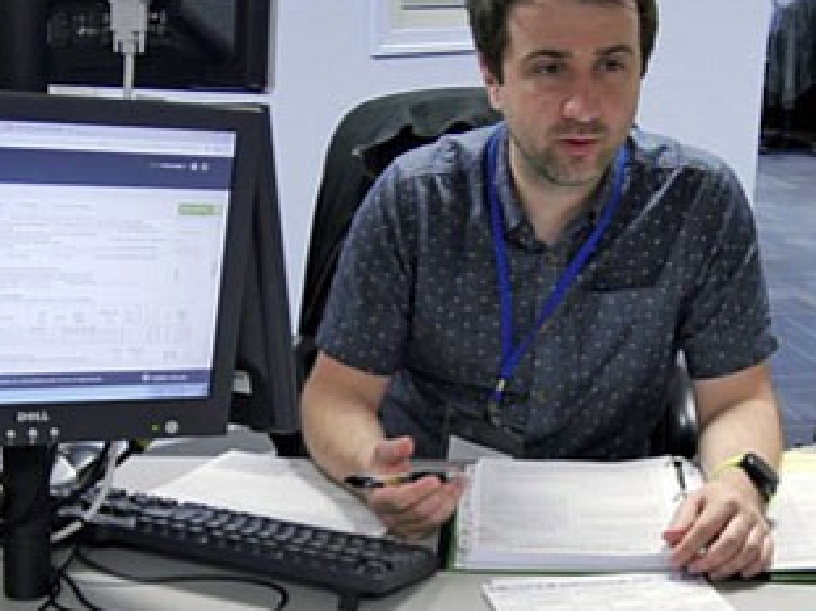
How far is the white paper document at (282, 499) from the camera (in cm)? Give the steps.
Edge pixels: (152, 489), (385, 532)
Real span ≈ 25.4 cm
Span in the image = √((385 - 152)² + (532 - 489)²) = 237 px
Focal length ≈ 1550 px
Depth = focal length · real span / span in the image = 1550 · 25.4 / 237 = 166.1 cm
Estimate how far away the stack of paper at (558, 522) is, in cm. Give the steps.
Edge pixels: (455, 514), (676, 514)
Real span ≈ 22.5 cm
Span in the image = 676 - 455 = 221 px
Depth = focal length · real span / span in the image = 1550 · 22.5 / 221 = 157.8 cm
